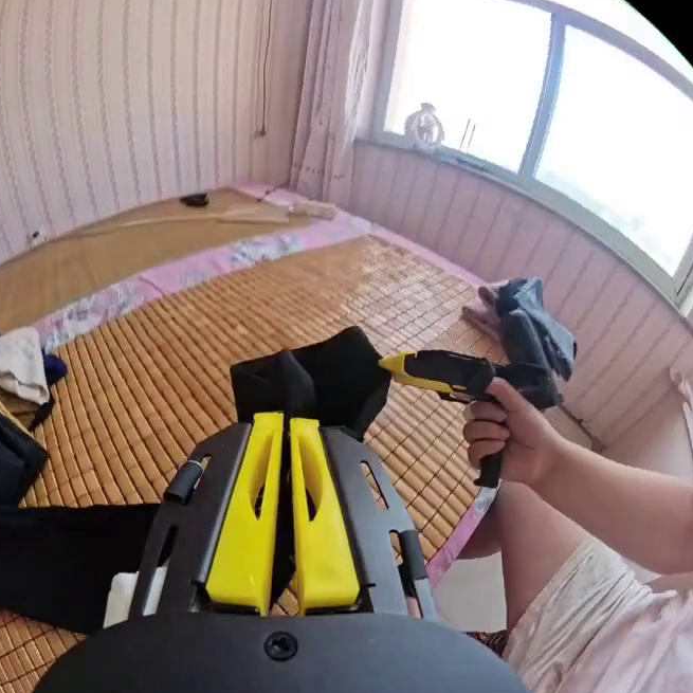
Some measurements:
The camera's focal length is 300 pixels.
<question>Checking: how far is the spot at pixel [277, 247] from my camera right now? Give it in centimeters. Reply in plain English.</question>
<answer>The spot at pixel [277, 247] appears at a camera distance of 99.0 cm.</answer>
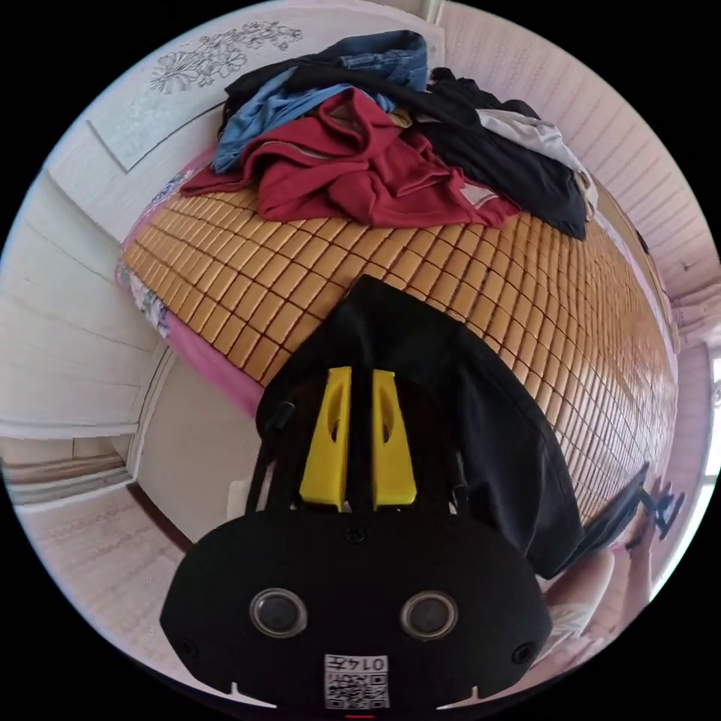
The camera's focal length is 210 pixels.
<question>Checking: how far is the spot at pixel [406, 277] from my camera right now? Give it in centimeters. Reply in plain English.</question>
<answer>The spot at pixel [406, 277] appears at a camera distance of 20.0 cm.</answer>
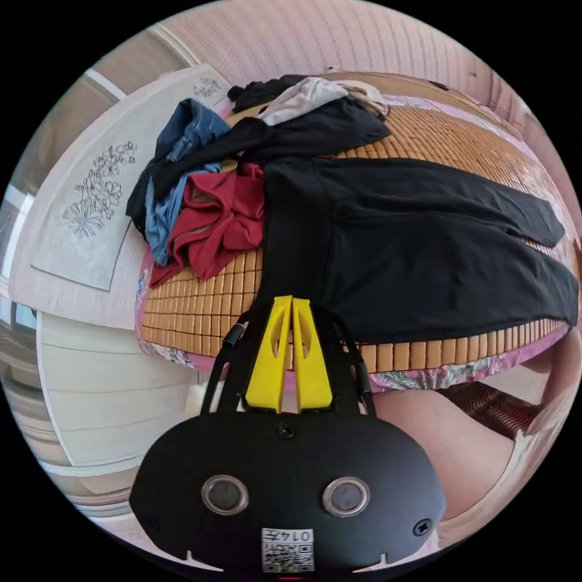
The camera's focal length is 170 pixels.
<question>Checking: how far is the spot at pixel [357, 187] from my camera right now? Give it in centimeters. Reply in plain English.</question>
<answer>The spot at pixel [357, 187] appears at a camera distance of 25.8 cm.</answer>
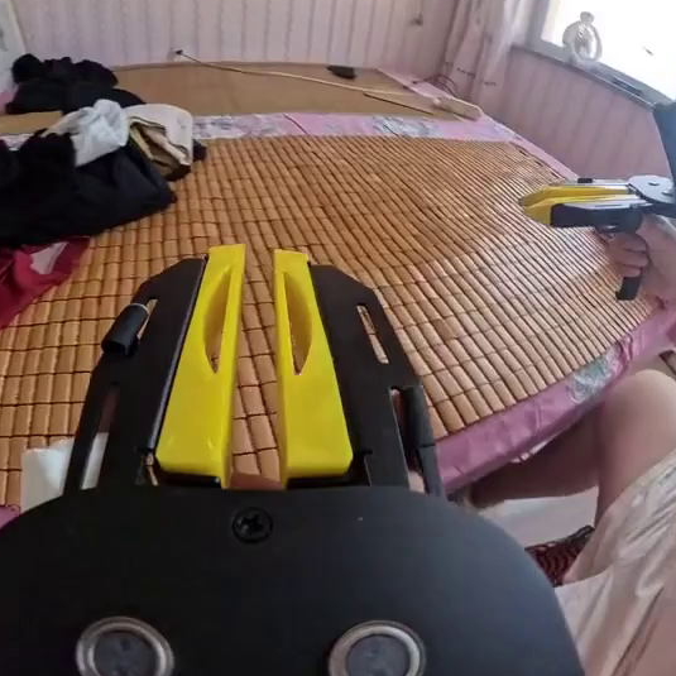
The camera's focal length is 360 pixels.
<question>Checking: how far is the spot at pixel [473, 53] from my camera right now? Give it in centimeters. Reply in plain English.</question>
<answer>The spot at pixel [473, 53] appears at a camera distance of 150.3 cm.</answer>
